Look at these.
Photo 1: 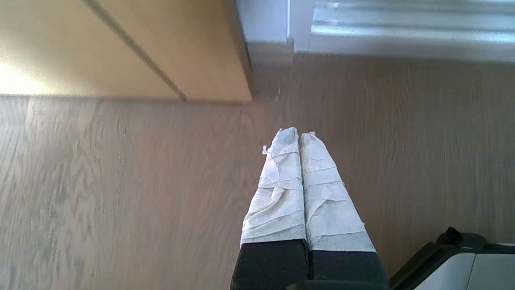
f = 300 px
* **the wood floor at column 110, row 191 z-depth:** 0.691 m
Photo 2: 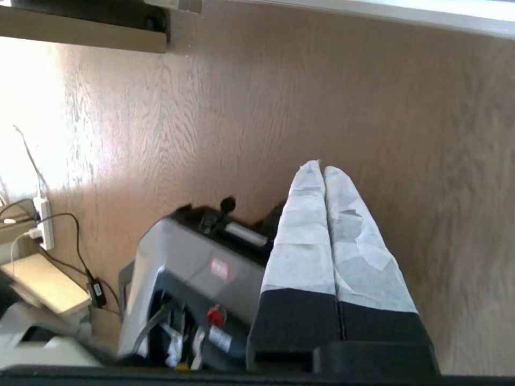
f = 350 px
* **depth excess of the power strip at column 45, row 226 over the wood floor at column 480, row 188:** 0.958 m
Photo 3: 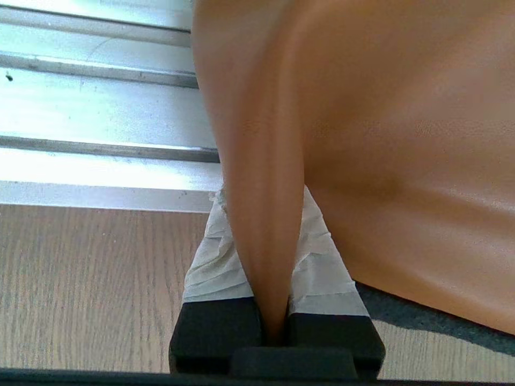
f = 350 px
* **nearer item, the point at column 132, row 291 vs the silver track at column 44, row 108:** the silver track at column 44, row 108
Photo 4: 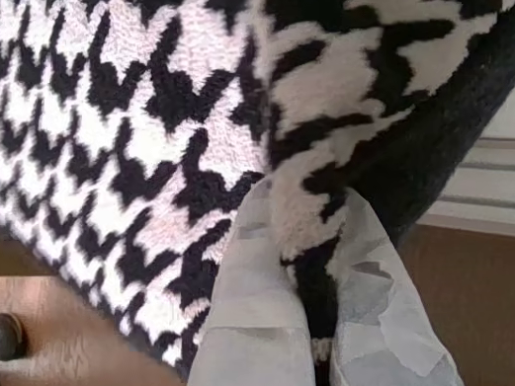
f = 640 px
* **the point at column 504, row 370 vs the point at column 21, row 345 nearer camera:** the point at column 504, row 370
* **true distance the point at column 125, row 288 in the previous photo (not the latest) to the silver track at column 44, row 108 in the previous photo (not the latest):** 0.146 m
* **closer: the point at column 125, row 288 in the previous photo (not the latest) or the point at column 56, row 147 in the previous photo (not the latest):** the point at column 56, row 147 in the previous photo (not the latest)
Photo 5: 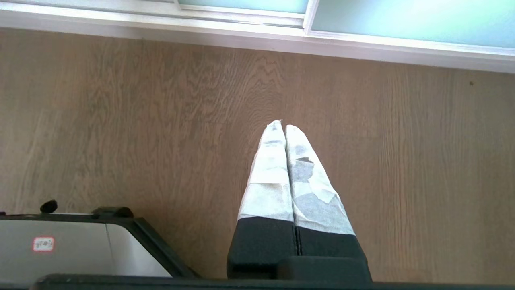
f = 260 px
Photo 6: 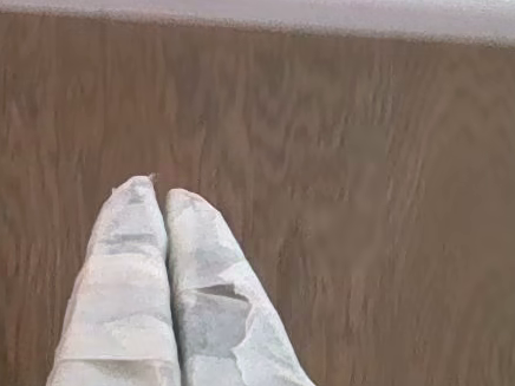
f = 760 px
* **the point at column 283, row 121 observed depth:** 0.720 m
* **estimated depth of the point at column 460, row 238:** 0.730 m
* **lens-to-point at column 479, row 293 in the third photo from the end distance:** 0.722 m
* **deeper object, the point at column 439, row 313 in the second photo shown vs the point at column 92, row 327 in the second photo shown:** the point at column 92, row 327 in the second photo shown
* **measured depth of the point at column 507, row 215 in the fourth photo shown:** 0.646 m
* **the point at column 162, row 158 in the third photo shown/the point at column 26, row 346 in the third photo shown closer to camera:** the point at column 162, row 158 in the third photo shown
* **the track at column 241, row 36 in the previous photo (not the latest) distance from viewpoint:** 0.669 m
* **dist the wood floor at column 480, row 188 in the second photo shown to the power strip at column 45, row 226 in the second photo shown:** 1.508 m
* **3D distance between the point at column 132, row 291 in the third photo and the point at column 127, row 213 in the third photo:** 0.061 m
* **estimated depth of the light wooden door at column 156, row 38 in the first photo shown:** 0.433 m
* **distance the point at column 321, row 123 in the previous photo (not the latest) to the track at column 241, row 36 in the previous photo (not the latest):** 0.307 m
